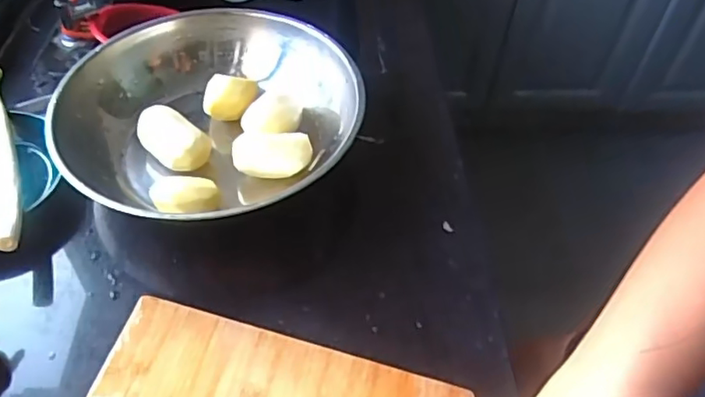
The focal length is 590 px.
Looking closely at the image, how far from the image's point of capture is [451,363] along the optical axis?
0.48 meters

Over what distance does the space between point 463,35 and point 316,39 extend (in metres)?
0.87

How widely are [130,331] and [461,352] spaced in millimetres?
263

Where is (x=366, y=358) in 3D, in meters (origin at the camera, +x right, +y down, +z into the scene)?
(0.008, 0.121, 0.463)

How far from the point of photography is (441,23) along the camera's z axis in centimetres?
139.3

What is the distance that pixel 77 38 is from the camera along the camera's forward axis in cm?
73.1

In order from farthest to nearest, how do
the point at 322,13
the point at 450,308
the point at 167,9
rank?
1. the point at 322,13
2. the point at 167,9
3. the point at 450,308

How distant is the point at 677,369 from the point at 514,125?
138.7 cm

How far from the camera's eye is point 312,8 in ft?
4.07

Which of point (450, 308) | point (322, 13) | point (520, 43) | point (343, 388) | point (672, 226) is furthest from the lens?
point (520, 43)

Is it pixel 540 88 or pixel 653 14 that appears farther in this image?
pixel 540 88

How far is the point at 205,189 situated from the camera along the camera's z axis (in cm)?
54.1

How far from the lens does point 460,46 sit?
1.45 meters

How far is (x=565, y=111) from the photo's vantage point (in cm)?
160.5

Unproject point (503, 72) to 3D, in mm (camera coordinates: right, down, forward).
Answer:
(369, -315, 1509)

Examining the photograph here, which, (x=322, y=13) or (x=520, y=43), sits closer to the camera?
(x=322, y=13)

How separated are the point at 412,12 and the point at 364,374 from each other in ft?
3.48

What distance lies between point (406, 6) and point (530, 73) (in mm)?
378

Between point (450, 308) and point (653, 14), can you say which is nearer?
point (450, 308)

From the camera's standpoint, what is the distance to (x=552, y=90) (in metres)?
1.54

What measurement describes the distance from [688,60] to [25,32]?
141.1 cm

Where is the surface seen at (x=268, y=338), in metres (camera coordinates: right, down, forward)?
(-0.067, 0.109, 0.465)

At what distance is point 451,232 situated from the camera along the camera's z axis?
0.57m
